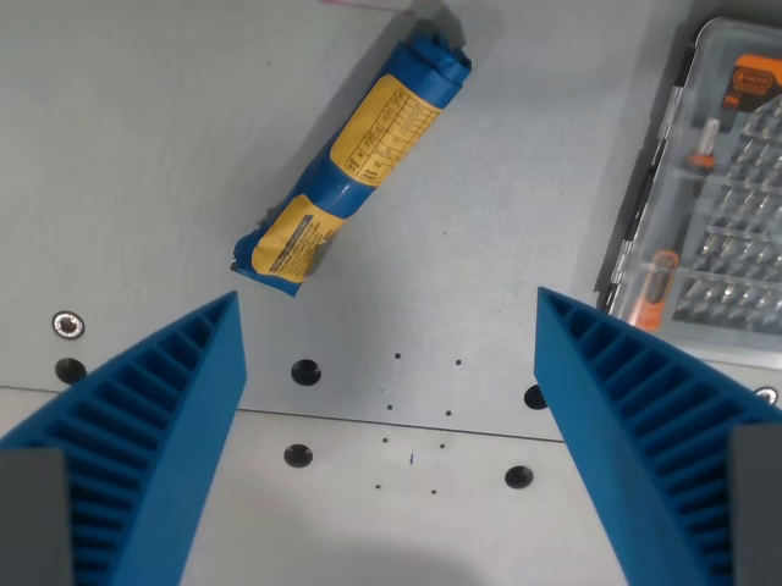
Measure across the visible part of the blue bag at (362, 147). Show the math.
Physical size ≈ 15.1 cm
Opposite edges: (256, 280), (449, 40)
Size in pixels = √((449 − 256)² + (280 − 40)²) = 308 px
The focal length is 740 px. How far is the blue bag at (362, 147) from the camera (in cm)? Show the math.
Depth = focal length × physical size / size in pixels = 740 × 15.1 / 308 = 36.3 cm
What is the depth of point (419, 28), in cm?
35.6
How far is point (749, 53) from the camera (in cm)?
35.1
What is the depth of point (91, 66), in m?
0.361
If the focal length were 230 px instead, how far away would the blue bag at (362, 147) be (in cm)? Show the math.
Depth = focal length × physical size / size in pixels = 230 × 15.1 / 308 = 11.3 cm
